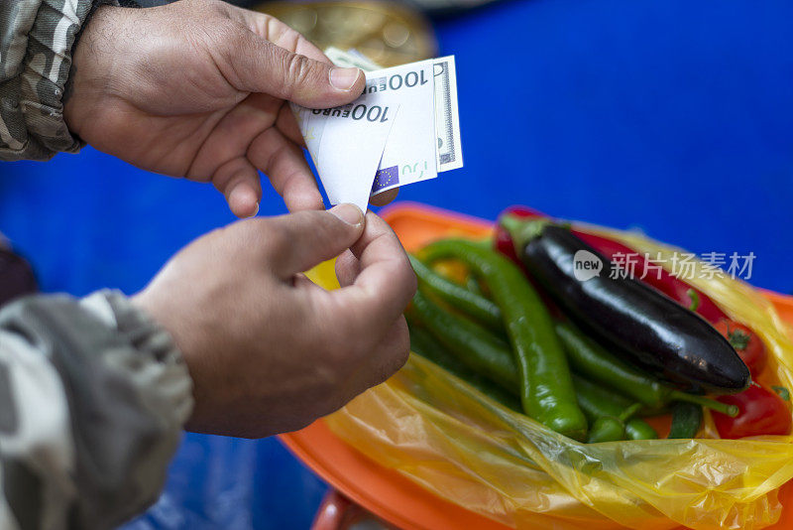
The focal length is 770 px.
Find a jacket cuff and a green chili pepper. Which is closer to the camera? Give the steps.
Jacket cuff: at (152, 347), depth ≈ 36.3 cm
Green chili pepper: at (523, 336), depth ≈ 57.9 cm
Depths: 36.3 < 57.9
Closer: jacket cuff
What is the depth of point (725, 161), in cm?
86.0
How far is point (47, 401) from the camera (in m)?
0.335
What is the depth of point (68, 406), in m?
0.338
